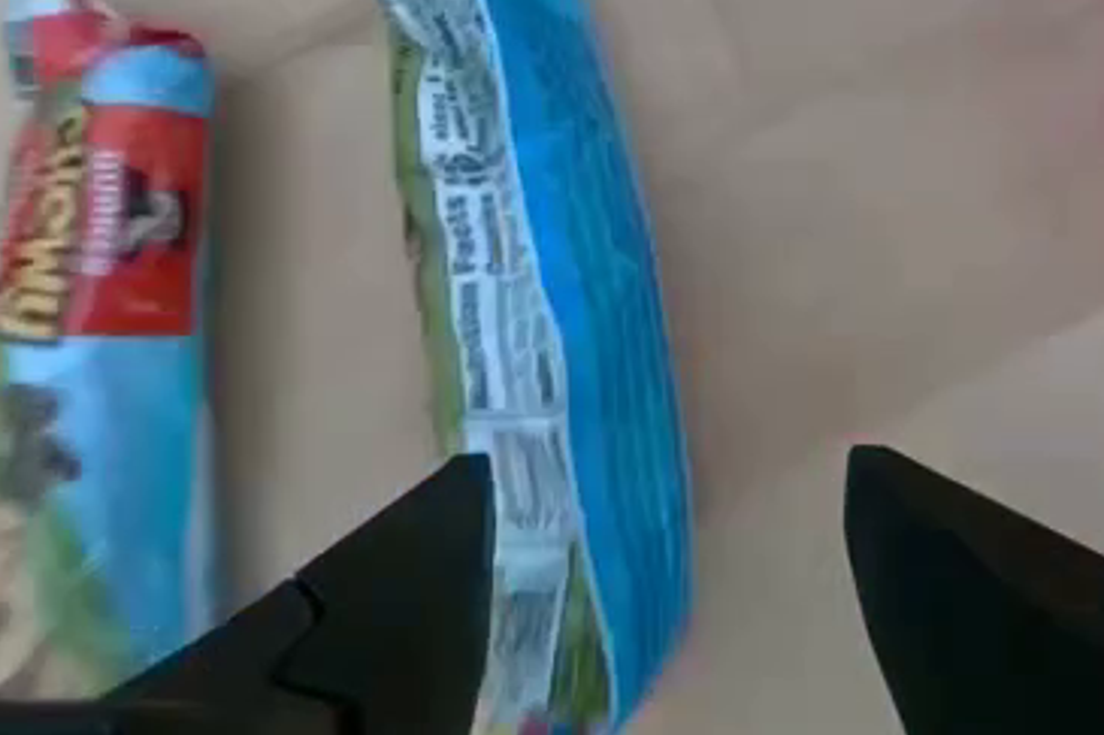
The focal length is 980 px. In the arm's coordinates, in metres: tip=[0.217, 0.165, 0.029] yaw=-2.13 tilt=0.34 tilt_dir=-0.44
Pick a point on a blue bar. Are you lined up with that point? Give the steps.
Blue bar: pixel (542, 361)
Spot straight below the gripper: (659, 458)
Offset right in the picture ≈ -0.014 m
Offset up in the picture ≈ 0.013 m
Picture right, in the arm's axes = (cos(yaw), sin(yaw)) = (cos(-2.13), sin(-2.13)) = (-0.531, -0.848)
Picture up, in the arm's axes = (-sin(yaw), cos(yaw)) = (0.848, -0.531)
Move = offset right * picture right + offset up * picture up = -0.014 * (-0.531, -0.848) + 0.013 * (0.848, -0.531) = (0.018, 0.005) m
Target = tip + move = (0.217, 0.165) + (0.018, 0.005) = (0.235, 0.170) m
Distance to move = sqrt(0.018^2 + 0.005^2) = 0.019 m
Lined up (within 0.02 m)? 0.019 < 0.02, so yes
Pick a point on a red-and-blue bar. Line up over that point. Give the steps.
Red-and-blue bar: pixel (83, 331)
Spot straight below the gripper: (659, 458)
Offset right in the picture ≈ -0.073 m
Offset up in the picture ≈ 0.017 m
Picture right, in the arm's axes = (cos(yaw), sin(yaw)) = (cos(-2.13), sin(-2.13)) = (-0.531, -0.848)
Picture up, in the arm's axes = (-sin(yaw), cos(yaw)) = (0.848, -0.531)
Move = offset right * picture right + offset up * picture up = -0.073 * (-0.531, -0.848) + 0.017 * (0.848, -0.531) = (0.053, 0.053) m
Target = tip + move = (0.217, 0.165) + (0.053, 0.053) = (0.270, 0.218) m
Distance to move = sqrt(0.053^2 + 0.053^2) = 0.075 m
Already lined up (within 0.02 m)? 0.075 >= 0.02, so no
